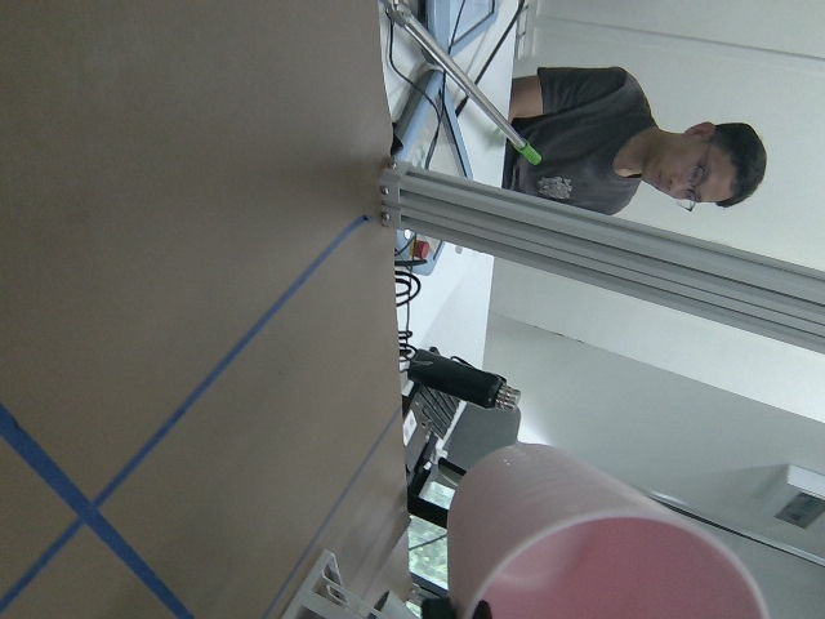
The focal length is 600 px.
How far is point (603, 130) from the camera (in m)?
1.481
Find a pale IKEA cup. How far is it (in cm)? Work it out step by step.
Pixel: (551, 502)
Edge pixels: (447, 531), (704, 531)
Apparent size = 704 - 447 = 257 px
Real size ≈ 8.0 cm
Distance = focal length * real size / apparent size = 600 * 8.0 / 257 = 18.7 cm
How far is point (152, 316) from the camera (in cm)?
37.4
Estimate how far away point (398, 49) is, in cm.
76.1
